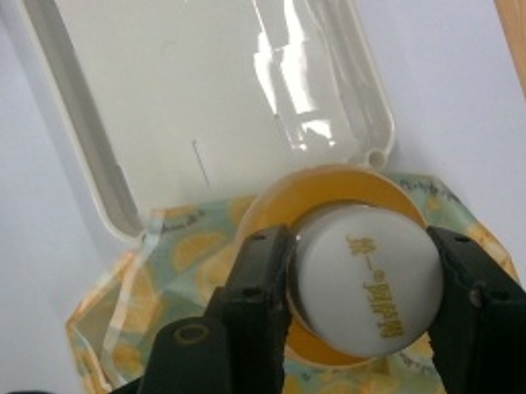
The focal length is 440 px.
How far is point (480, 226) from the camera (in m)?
0.285
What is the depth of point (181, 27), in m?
0.311
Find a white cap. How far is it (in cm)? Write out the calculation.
Pixel: (368, 285)
Endpoints: (293, 281), (441, 281)
Size in pixels = 441 - 293 = 148 px
Actual size: about 3.1 cm
Depth = focal length * actual size / size in pixels = 440 * 3.1 / 148 = 9.2 cm
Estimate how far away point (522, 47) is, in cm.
40.5
